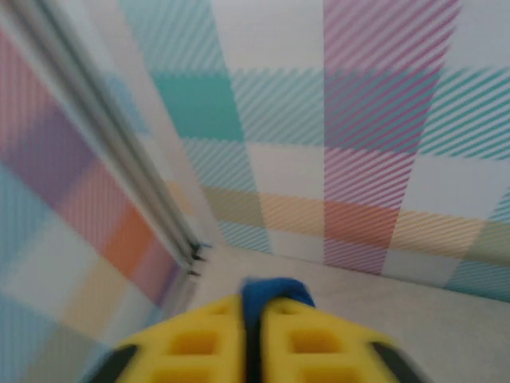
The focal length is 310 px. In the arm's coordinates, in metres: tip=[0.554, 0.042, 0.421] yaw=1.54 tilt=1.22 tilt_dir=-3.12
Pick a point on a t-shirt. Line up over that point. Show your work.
T-shirt: at (271, 290)
Going straight down, the gripper lands at: (253, 311)
Error right in the image ≈ 0.007 m
Error up in the image ≈ 0.000 m
Image right, in the arm's axes = (cos(yaw), sin(yaw)) = (cos(1.54), sin(1.54)) = (0.031, 1.000)
Image up, in the arm's axes = (-sin(yaw), cos(yaw)) = (-1.000, 0.031)
Move = error right × image right + error up × image up = 0.007 × (0.031, 1.000) + 0.000 × (-1.000, 0.031) = (0.000, 0.007) m
Goal = tip + move = (0.554, 0.042) + (0.000, 0.007) = (0.554, 0.049) m
Distance to move = √(0.000² + 0.007²) = 0.007 m
Lined up to begin with (within 0.02 m)? 0.007 < 0.02, so yes
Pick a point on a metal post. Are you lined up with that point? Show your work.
Metal post: at (119, 160)
Going straight down, the gripper lands at: (253, 311)
Error right in the image ≈ -0.196 m
Error up in the image ≈ 0.273 m
Image right, in the arm's axes = (cos(yaw), sin(yaw)) = (cos(1.54), sin(1.54)) = (0.031, 1.000)
Image up, in the arm's axes = (-sin(yaw), cos(yaw)) = (-1.000, 0.031)
Move = error right × image right + error up × image up = -0.196 × (0.031, 1.000) + 0.273 × (-1.000, 0.031) = (-0.279, -0.188) m
Goal = tip + move = (0.554, 0.042) + (-0.279, -0.188) = (0.275, -0.146) m
Distance to move = √((-0.279)² + (-0.188)²) = 0.336 m
Lined up (within 0.02 m)? 0.336 ≥ 0.02, so no
